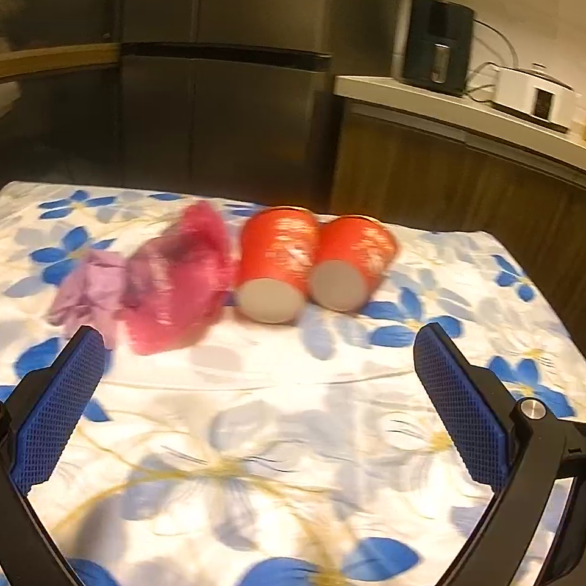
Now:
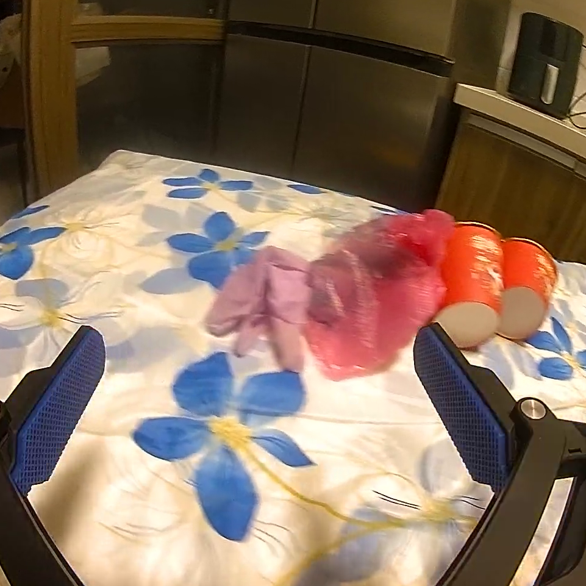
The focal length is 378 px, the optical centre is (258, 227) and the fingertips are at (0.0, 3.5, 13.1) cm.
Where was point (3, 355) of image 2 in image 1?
out of view
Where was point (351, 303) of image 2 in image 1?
[150, 289]
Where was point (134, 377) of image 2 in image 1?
out of view
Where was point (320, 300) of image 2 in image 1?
[128, 289]
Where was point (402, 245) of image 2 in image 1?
[188, 234]
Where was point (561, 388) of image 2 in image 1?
[397, 355]
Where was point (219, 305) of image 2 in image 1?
[56, 301]
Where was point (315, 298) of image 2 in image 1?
[126, 288]
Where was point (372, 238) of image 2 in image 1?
[168, 231]
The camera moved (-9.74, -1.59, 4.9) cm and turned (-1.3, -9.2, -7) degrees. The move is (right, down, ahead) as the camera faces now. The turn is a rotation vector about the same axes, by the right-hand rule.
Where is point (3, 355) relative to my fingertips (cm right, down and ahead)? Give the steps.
Match in image 1: out of view, so can't triangulate
Depth ≈ 17.6 cm
Right of the camera ≈ -15.0 cm
Down from the camera ≈ 7.5 cm
Offset = (right, down, depth) - fingertips = (-15.0, 7.5, 17.6) - (0.0, 3.5, 13.1) = (-15.0, 4.0, 4.5) cm
If I closed now, would that point be between the fingertips? no
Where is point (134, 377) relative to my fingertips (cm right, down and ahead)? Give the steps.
Match in image 1: out of view, so can't triangulate
Depth ≈ 19.0 cm
Right of the camera ≈ -6.9 cm
Down from the camera ≈ 8.3 cm
Offset = (right, down, depth) - fingertips = (-6.9, 8.3, 19.0) - (0.0, 3.5, 13.1) = (-6.9, 4.8, 5.9) cm
If I closed now, would that point be between the fingertips? no
